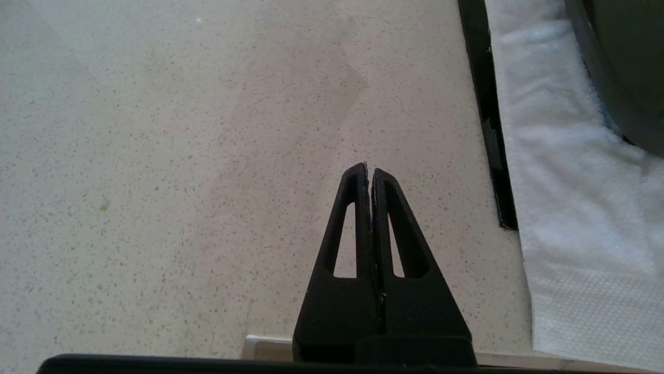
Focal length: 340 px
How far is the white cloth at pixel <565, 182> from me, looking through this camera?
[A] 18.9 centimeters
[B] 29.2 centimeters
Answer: [B]
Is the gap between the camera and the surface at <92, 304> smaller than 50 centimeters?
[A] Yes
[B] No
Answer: [A]
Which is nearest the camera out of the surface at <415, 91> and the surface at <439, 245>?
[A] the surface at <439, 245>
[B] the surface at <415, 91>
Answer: [A]
